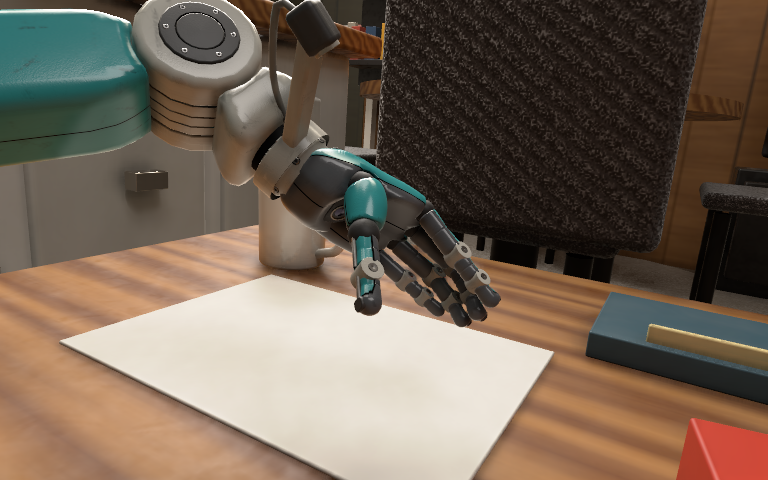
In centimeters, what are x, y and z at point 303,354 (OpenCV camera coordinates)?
(-5.8, 8.3, 37.3)

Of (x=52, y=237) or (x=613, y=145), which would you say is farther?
(x=52, y=237)

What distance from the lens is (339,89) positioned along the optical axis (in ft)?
5.711

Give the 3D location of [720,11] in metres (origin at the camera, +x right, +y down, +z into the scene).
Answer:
(1.597, -1.084, 2.439)

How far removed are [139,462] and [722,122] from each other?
2944 millimetres

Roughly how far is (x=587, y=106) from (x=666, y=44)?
0.120 metres

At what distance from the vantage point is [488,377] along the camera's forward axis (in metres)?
0.359

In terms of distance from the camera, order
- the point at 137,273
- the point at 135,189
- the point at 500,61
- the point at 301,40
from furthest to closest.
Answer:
the point at 135,189
the point at 500,61
the point at 137,273
the point at 301,40

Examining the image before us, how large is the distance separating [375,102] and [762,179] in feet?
7.164

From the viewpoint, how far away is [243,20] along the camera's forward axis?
9.84 inches

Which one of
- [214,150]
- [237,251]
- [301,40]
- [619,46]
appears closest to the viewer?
[301,40]

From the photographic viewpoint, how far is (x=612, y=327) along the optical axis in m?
0.417

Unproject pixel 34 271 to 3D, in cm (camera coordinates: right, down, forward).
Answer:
(-35.2, 3.2, 51.7)

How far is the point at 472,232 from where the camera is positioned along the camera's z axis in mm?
874

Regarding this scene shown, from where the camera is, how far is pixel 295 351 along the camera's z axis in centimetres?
37.7

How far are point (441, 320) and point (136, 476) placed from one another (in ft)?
0.923

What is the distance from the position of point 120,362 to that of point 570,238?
0.645 meters

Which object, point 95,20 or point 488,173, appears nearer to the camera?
point 95,20

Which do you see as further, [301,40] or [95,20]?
[95,20]

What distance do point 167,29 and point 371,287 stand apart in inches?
5.81

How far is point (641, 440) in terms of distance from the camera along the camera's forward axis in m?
0.302

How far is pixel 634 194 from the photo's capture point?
72.6 centimetres

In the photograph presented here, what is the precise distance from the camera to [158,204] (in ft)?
3.937
